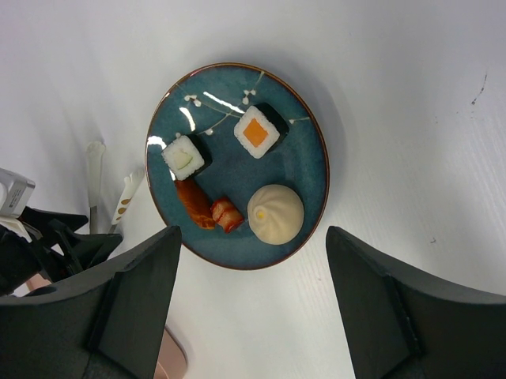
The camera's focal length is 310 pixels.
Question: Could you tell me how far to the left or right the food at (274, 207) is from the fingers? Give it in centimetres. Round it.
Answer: right by 2

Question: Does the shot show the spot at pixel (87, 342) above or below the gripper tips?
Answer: below

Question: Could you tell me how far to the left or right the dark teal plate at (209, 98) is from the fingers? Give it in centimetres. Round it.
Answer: left by 5

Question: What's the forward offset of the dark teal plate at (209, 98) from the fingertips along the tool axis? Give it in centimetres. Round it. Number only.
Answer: 20

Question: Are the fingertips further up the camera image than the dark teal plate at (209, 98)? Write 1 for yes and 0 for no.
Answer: 0

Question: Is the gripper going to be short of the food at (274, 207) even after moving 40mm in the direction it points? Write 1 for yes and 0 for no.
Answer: 1

